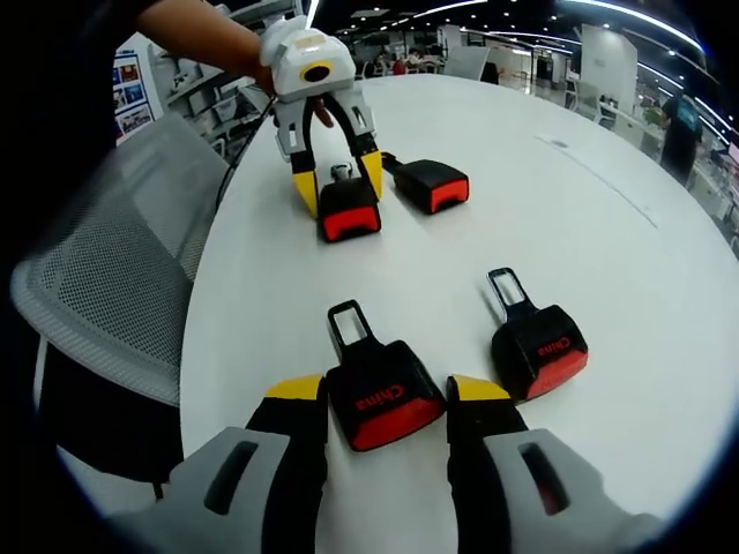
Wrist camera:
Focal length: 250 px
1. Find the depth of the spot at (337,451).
10.2 centimetres
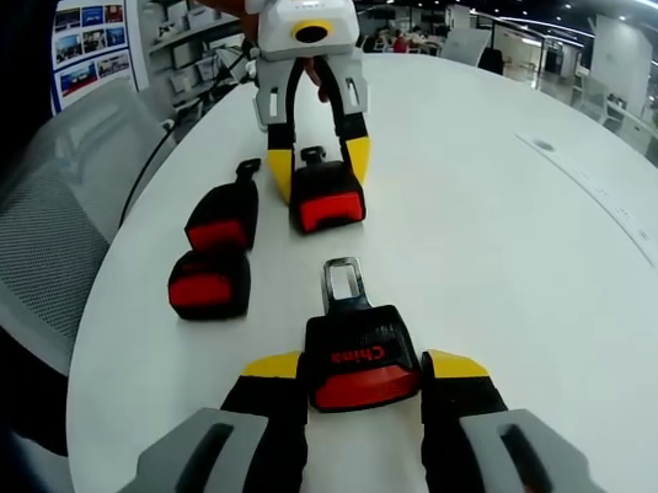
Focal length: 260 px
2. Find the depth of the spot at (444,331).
12.6 centimetres
